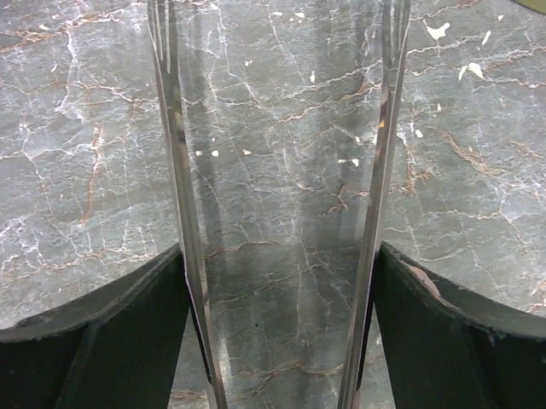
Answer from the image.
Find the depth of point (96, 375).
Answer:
It's about 7.4 cm away.
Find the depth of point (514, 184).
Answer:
It's about 15.5 cm away.
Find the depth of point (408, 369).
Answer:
It's about 10.3 cm away.
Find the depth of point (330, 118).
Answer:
It's about 16.3 cm away.
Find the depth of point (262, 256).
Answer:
It's about 15.3 cm away.
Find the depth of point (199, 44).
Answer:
It's about 17.0 cm away.
